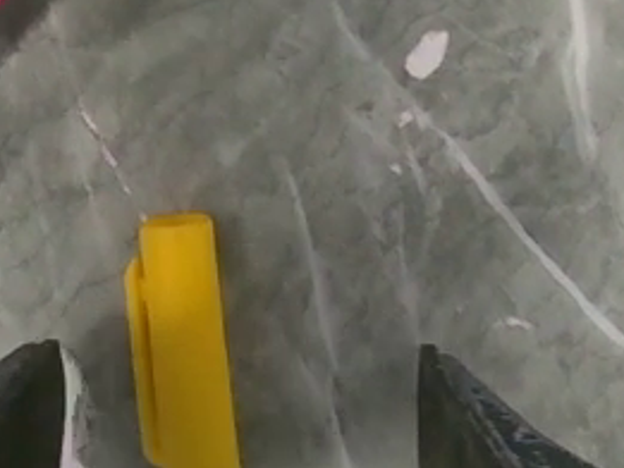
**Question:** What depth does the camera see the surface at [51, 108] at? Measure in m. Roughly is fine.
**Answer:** Approximately 0.15 m.

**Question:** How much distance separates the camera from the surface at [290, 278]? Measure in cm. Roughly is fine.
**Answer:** Approximately 17 cm.

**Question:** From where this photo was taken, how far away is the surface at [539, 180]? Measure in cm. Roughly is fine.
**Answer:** Approximately 17 cm.

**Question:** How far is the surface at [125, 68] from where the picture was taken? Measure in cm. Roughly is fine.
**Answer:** Approximately 15 cm.

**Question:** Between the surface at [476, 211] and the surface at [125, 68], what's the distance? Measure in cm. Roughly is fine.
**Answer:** Approximately 6 cm.

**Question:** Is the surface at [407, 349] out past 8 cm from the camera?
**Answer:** Yes.

